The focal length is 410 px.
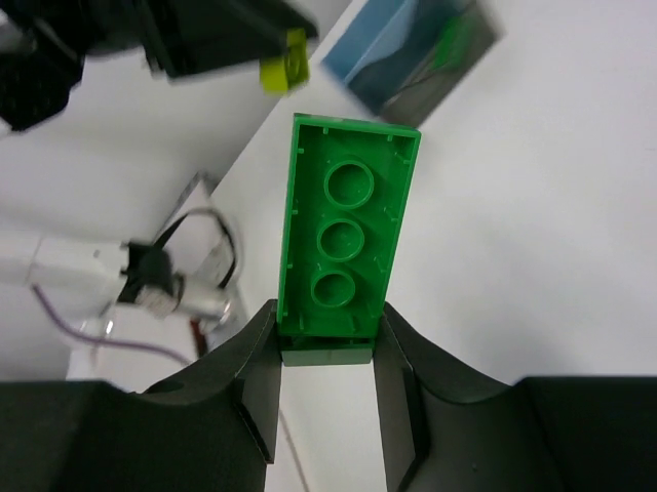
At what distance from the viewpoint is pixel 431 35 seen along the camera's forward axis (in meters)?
0.490

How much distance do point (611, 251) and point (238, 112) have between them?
0.715 m

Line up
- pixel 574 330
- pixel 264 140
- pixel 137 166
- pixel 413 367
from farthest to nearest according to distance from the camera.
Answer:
pixel 137 166, pixel 264 140, pixel 574 330, pixel 413 367

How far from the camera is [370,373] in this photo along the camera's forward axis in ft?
1.383

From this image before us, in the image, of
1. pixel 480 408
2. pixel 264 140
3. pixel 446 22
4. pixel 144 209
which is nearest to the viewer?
pixel 480 408

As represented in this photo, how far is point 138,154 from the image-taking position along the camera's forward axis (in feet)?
2.625

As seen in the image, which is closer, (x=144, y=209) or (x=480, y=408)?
(x=480, y=408)

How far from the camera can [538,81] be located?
1.292ft

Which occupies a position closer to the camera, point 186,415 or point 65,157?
point 186,415

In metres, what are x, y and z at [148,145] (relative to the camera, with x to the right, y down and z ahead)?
(-0.372, -0.210, 0.795)

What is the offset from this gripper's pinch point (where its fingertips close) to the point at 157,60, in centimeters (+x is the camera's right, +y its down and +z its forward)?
(-11.6, -14.8, 11.7)

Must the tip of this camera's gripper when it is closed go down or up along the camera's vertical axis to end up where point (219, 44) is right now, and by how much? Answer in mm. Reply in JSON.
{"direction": "up", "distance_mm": 153}

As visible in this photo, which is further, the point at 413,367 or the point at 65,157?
the point at 65,157

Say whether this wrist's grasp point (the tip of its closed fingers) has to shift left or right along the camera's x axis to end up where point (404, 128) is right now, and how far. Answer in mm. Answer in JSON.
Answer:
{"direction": "right", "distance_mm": 21}

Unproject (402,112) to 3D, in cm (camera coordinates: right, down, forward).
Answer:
(8.4, -17.4, 50.5)

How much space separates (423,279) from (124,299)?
38.5 centimetres

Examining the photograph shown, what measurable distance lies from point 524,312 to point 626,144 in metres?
0.160

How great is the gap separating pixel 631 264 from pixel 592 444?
1.095 feet

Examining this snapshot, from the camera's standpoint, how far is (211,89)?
0.772m

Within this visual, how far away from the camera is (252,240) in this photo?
651 mm

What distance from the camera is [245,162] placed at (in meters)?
0.744

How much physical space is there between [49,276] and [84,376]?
577 millimetres

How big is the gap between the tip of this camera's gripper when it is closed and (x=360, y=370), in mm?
303

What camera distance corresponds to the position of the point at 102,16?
0.927 ft

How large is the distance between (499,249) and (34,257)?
50.2 centimetres

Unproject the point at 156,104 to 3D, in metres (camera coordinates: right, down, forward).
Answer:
(-0.335, -0.275, 0.749)

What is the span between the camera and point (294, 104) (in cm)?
69.0
